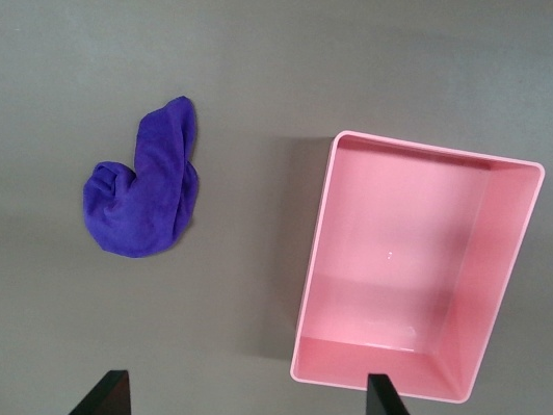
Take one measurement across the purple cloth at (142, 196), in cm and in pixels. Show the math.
Physical span ≈ 19.0 cm
Edges: (97, 241), (193, 146)
Span in pixels = √((193 − 97)² + (241 − 146)²) = 135 px
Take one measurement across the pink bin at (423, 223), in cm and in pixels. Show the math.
Physical span ≈ 24.9 cm
Edges: (312, 252), (505, 288)
Span in pixels = √((505 − 312)² + (288 − 252)²) = 196 px
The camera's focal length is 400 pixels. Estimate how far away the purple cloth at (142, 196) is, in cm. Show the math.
Depth = focal length × physical span ÷ span in pixels = 400 × 19.0 ÷ 135 = 56.3 cm
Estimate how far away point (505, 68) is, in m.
0.512
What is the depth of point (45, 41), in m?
0.510
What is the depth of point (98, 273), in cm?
59.5
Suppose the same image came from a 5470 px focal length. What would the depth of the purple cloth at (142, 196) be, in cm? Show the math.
Depth = focal length × physical span ÷ span in pixels = 5470 × 19.0 ÷ 135 = 769.9 cm
